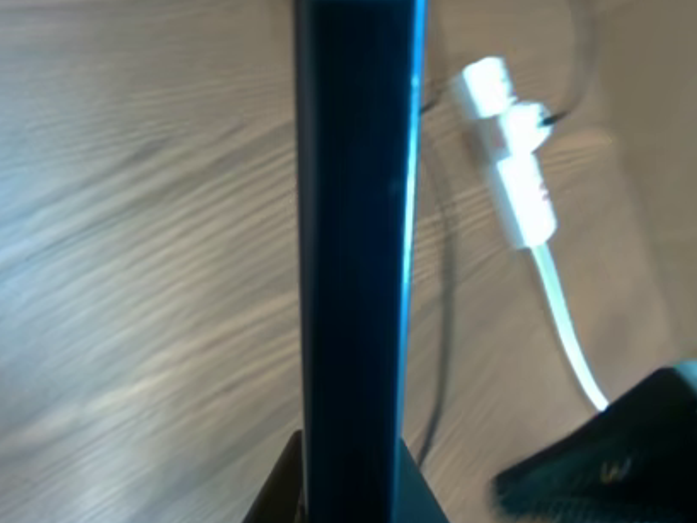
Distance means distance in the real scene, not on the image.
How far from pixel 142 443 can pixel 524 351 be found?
420 millimetres

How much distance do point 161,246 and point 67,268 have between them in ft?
0.184

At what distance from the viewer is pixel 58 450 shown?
287 mm

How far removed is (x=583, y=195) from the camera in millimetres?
766

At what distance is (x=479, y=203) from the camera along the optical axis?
1.921 feet

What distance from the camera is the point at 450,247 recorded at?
21.23 inches

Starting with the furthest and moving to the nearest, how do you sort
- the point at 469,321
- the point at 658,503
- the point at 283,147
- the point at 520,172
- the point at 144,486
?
the point at 520,172
the point at 469,321
the point at 283,147
the point at 144,486
the point at 658,503

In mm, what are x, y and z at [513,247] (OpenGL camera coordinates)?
(185, 15, -618)

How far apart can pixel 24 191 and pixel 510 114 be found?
44.3cm

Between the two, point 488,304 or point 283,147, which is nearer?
point 283,147

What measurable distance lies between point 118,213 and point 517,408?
43.8cm

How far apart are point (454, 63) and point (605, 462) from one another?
494 millimetres

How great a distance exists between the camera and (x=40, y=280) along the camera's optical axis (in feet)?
0.963

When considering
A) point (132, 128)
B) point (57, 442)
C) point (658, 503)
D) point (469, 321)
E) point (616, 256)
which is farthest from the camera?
point (616, 256)

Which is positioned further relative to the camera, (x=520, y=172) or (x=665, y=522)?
(x=520, y=172)

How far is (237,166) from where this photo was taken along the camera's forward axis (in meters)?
0.389

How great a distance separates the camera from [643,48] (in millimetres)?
819

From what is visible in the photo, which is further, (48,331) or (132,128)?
(132,128)

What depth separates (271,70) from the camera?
42.2cm

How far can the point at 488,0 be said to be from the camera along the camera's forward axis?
0.667 m

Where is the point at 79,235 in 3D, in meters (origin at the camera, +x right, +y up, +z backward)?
(-0.150, 0.014, -0.310)

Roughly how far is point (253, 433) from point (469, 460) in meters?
0.239

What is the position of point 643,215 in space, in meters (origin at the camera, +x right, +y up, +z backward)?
(0.485, 0.076, -0.901)
